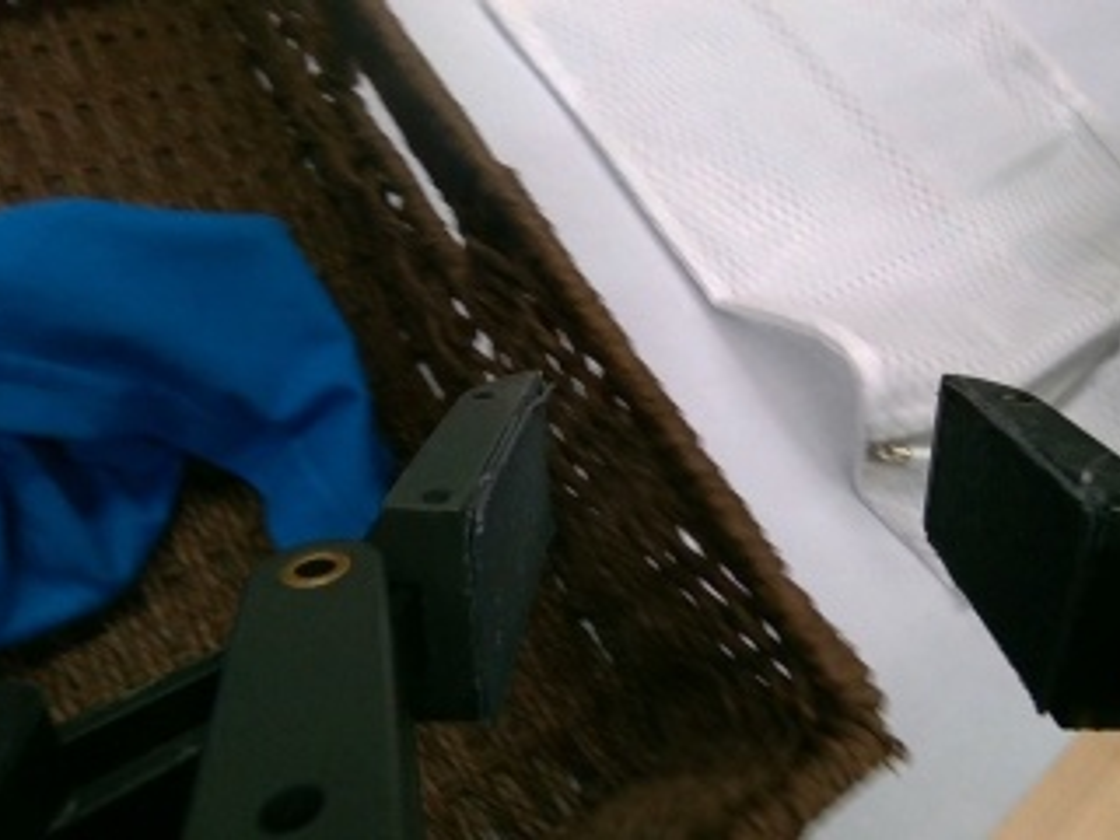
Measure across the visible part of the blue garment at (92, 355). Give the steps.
True size ≈ 9.6 cm
Endpoints: (48, 204), (149, 550)
Apparent size = sqrt((149 - 48)^2 + (550 - 204)^2) = 360 px
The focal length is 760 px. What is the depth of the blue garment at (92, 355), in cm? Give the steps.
Distance = focal length * true size / apparent size = 760 * 9.6 / 360 = 20.3 cm
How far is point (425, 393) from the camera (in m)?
0.264
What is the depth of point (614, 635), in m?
0.235
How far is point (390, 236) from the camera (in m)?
0.237
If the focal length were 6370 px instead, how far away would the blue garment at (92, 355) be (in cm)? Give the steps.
Distance = focal length * true size / apparent size = 6370 * 9.6 / 360 = 169.9 cm
